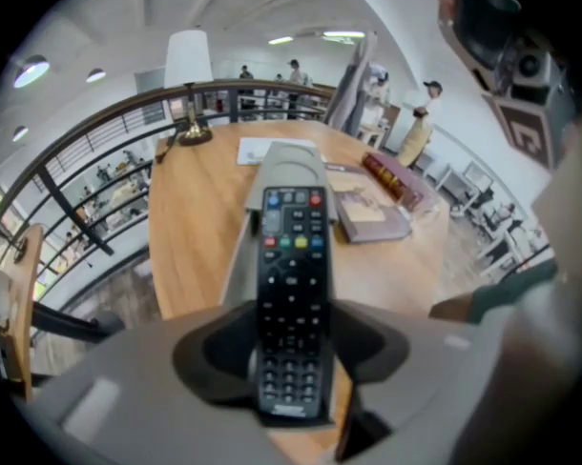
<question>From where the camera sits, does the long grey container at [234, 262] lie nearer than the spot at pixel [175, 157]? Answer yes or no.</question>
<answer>Yes.</answer>
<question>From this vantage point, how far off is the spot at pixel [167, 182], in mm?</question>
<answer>Estimated at 288 mm.</answer>
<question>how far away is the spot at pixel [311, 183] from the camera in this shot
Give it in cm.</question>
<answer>Estimated at 23.0 cm.</answer>
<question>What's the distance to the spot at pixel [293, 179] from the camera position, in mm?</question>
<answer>It's roughly 229 mm from the lens.</answer>
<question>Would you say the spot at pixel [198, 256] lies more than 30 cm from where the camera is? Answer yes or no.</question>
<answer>No.</answer>
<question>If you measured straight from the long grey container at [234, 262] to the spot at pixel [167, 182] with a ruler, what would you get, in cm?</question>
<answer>That's roughly 33.3 cm.</answer>
